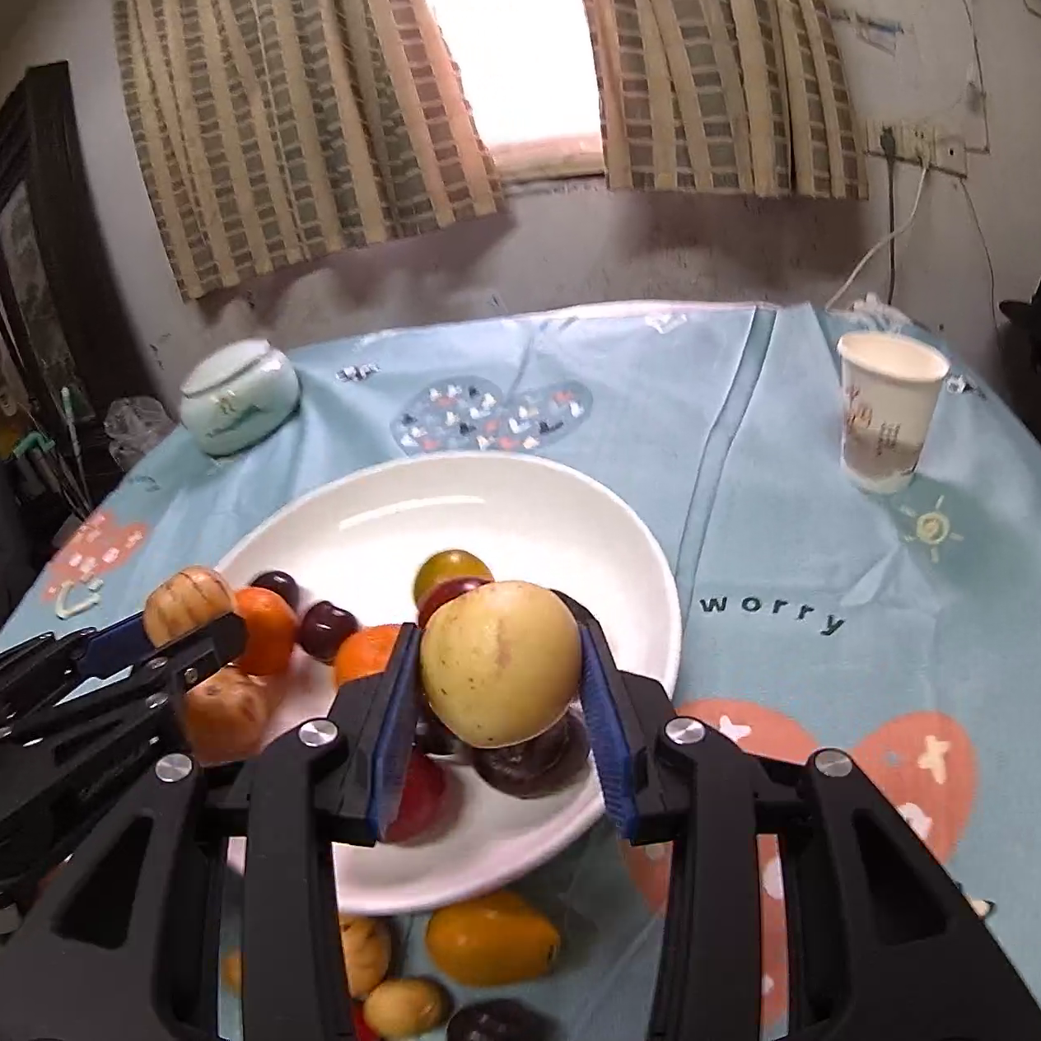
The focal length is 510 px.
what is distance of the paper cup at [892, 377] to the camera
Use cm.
around 20.2 centimetres
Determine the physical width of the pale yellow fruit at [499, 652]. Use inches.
around 1.3 inches
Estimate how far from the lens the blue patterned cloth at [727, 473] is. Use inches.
around 11.3 inches
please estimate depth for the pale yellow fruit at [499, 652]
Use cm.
around 9.6 centimetres
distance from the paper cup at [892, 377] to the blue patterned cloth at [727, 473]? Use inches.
around 4.7 inches
